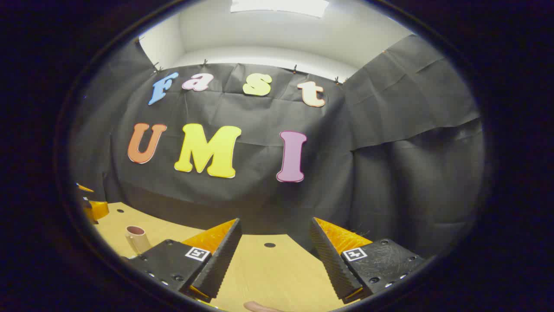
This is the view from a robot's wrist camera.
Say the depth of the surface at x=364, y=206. approximately 0.61 m
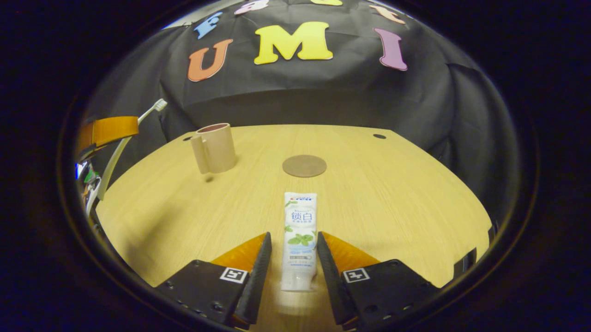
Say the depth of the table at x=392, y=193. approximately 0.22 m
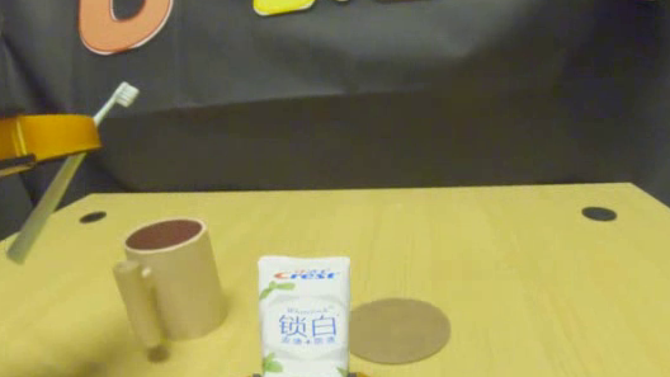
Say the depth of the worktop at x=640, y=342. approximately 0.24 m
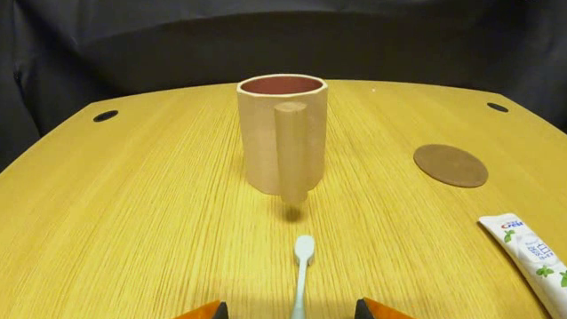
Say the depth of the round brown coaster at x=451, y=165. approximately 0.28 m
